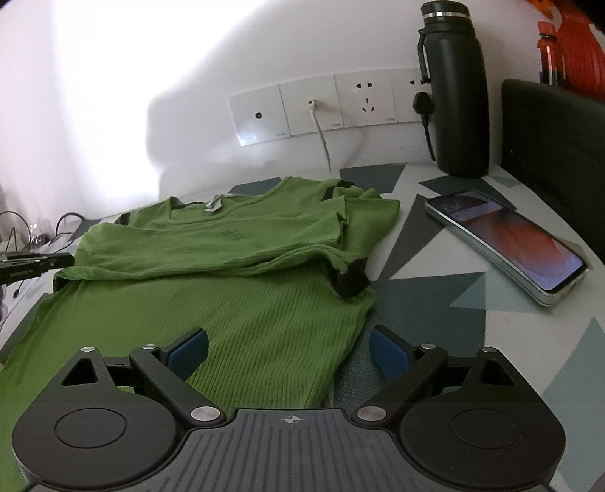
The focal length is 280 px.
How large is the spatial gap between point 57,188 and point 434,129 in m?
0.864

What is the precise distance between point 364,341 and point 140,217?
396 mm

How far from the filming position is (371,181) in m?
0.356

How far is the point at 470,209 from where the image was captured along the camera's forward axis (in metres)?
0.227

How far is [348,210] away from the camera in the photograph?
9.84 inches

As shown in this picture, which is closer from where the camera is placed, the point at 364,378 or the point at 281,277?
the point at 364,378

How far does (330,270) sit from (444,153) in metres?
0.275

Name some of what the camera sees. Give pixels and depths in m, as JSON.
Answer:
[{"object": "wall sockets", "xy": [329, 108], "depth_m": 0.382}, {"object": "patterned table", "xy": [435, 303], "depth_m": 0.168}]

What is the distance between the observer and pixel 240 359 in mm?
164

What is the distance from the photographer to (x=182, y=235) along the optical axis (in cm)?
32.0

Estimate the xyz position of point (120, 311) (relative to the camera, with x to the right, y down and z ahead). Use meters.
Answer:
(-0.161, 0.047, 0.231)

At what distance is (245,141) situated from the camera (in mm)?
433

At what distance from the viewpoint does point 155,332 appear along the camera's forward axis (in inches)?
7.82

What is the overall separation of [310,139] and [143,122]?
1.041ft

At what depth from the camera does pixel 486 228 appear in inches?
7.72

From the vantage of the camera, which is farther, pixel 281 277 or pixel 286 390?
pixel 281 277

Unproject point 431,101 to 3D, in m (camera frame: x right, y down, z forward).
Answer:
(0.213, -0.239, 0.332)

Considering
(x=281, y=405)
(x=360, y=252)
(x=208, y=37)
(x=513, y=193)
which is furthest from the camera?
(x=208, y=37)
